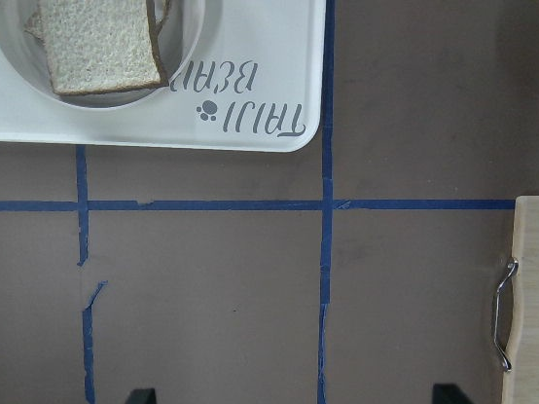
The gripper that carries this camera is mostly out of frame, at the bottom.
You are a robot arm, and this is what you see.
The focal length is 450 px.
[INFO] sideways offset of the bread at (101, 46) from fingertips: 6.0 inches left.
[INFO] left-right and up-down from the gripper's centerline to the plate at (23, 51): 9.4 inches left, 8.0 inches up.
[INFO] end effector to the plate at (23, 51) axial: 11.8 inches.
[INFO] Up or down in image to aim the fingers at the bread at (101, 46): Up.
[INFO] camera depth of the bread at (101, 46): 15.8 inches.
